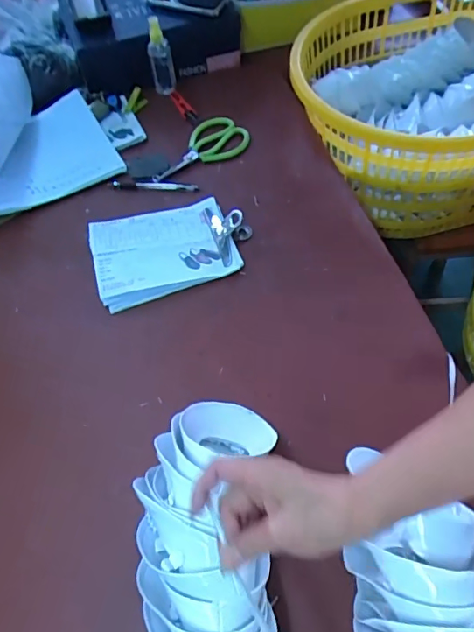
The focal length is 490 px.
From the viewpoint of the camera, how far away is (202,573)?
44.7 cm

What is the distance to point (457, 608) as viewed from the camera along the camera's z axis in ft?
1.390

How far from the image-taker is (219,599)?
0.441 meters

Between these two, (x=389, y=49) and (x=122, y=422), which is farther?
(x=389, y=49)

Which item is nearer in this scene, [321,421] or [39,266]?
[321,421]

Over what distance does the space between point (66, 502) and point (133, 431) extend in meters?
0.114

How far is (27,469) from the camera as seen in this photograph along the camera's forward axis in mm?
623

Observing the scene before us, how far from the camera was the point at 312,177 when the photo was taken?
0.866m

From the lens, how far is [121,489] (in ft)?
2.001

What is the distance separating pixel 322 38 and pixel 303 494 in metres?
0.975

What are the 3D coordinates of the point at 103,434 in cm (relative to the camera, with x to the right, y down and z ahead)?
(-17.2, 15.3, 63.8)

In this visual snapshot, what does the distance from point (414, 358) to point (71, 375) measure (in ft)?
1.523

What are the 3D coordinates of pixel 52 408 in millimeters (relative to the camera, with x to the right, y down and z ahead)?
(-246, 123, 657)

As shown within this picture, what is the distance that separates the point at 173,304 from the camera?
0.721m

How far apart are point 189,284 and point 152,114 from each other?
44.0 cm

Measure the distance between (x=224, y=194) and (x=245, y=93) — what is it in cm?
34.2

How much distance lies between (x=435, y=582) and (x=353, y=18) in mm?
1018

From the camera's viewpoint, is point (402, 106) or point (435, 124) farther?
point (402, 106)

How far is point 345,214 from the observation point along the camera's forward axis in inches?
31.57

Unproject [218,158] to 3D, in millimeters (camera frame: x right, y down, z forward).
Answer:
(-34, -283, 891)

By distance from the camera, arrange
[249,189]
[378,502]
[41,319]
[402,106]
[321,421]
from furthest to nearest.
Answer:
[402,106] → [249,189] → [41,319] → [321,421] → [378,502]

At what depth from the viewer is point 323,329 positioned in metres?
0.690

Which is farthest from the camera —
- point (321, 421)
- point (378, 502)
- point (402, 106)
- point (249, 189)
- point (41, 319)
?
point (402, 106)
